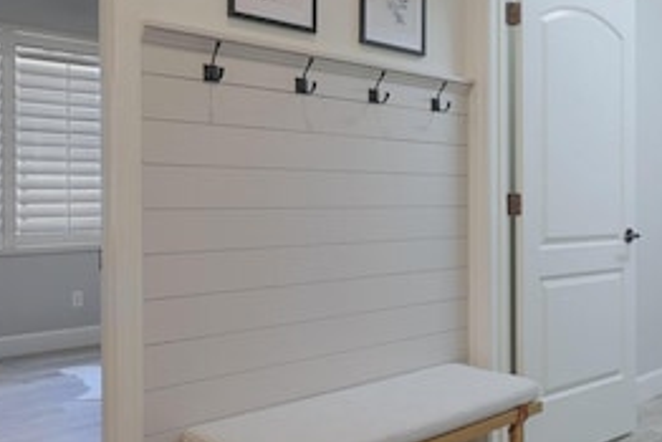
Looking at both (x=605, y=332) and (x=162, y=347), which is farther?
(x=605, y=332)

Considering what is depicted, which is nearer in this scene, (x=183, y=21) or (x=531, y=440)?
(x=183, y=21)

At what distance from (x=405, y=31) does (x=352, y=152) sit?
52cm

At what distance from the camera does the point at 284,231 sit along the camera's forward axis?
7.41 feet

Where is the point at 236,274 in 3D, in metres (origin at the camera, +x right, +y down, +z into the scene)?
(-0.27, 0.16, 2.15)

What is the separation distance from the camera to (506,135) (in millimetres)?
2780

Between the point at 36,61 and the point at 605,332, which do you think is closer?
the point at 605,332

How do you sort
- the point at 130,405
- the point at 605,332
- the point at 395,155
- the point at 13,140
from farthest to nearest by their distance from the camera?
the point at 13,140 → the point at 605,332 → the point at 395,155 → the point at 130,405

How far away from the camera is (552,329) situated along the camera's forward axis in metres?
2.88

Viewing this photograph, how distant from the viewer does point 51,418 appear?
3868 mm

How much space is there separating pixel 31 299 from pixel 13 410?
1.52 metres

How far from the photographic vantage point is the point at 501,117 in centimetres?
274

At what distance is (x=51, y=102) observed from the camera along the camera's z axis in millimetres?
5405

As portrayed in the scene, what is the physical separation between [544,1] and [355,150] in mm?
1152

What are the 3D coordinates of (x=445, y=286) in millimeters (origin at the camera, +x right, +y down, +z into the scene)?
(465, 257, 2718)

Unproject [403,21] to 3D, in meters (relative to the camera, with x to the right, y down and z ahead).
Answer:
(0.28, -0.74, 2.53)

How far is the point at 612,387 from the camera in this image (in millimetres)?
3142

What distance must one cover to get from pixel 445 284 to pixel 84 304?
3.71m

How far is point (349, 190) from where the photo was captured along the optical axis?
241 centimetres

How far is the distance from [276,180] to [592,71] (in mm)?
1697

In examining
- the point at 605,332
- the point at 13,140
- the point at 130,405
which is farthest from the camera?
the point at 13,140

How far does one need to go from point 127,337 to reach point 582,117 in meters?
2.14

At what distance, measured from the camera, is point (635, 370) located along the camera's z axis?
3396 mm
